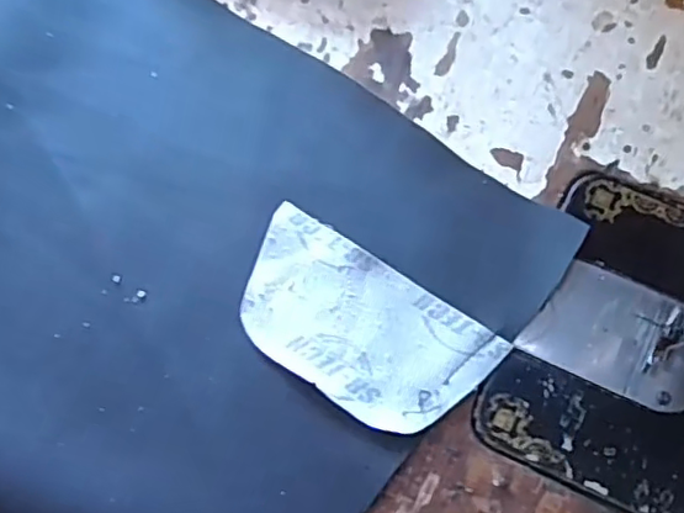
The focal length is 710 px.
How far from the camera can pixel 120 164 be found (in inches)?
17.64

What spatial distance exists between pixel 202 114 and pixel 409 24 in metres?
0.146

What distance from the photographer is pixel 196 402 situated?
398mm

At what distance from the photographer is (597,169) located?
42.7cm

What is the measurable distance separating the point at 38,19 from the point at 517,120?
0.309 m

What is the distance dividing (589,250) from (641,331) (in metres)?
0.054

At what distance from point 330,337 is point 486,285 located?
3.75 inches

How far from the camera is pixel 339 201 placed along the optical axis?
430 mm

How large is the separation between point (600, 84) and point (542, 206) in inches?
3.55

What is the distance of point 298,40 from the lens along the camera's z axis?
0.468 m

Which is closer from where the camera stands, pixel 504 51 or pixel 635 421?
pixel 635 421

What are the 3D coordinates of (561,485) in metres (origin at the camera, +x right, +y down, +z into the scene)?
(0.121, 0.126, 0.378)

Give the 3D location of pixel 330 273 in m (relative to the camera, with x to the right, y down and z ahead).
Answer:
(-0.006, 0.010, 0.416)

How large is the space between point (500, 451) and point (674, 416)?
9.8cm

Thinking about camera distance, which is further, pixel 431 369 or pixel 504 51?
pixel 504 51

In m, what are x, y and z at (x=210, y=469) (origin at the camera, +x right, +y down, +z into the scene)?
(-0.073, 0.118, 0.387)

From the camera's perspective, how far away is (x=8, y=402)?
1.314ft

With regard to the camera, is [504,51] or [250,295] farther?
[504,51]

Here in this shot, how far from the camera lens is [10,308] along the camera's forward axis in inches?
16.38

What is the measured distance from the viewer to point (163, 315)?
41.6cm

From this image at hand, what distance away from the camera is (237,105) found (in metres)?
0.457
